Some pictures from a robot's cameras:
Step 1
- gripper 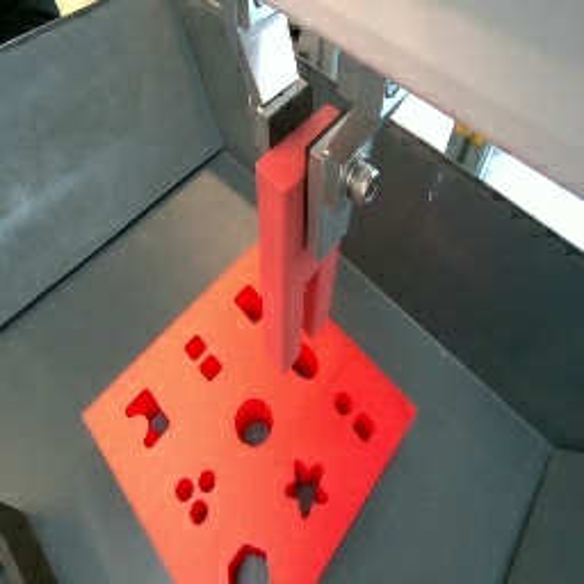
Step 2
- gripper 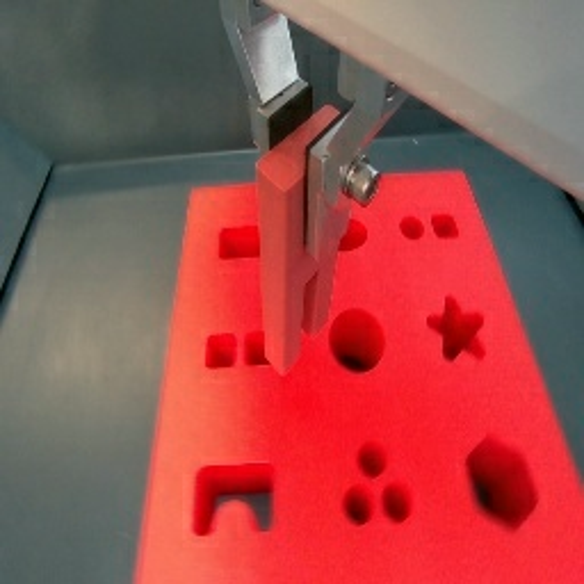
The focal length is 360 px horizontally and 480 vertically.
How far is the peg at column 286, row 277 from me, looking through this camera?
That's 14.6 centimeters.
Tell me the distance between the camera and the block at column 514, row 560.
Roughly 17.1 centimeters from the viewpoint.
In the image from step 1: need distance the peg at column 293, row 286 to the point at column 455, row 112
9.0 centimeters or so.
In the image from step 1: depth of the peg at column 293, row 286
Around 15.2 centimeters.
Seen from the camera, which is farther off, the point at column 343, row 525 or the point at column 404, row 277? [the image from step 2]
The point at column 404, row 277, by depth.
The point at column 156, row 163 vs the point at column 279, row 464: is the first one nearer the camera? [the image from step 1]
no
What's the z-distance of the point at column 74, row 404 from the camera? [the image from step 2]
The camera is 26.7 centimeters from the point at column 74, row 404.
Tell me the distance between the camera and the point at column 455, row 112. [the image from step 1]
It's 7.0 centimeters away.
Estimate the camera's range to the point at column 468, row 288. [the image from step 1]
Around 36.9 centimeters.
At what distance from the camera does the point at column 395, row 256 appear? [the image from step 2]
Around 25.6 centimeters.
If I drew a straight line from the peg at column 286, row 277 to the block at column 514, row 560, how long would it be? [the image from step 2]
Best guess: 15.2 centimeters.
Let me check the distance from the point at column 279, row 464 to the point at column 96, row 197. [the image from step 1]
36.3 centimeters
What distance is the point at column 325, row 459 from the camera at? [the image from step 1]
I'd say 32.4 centimeters.
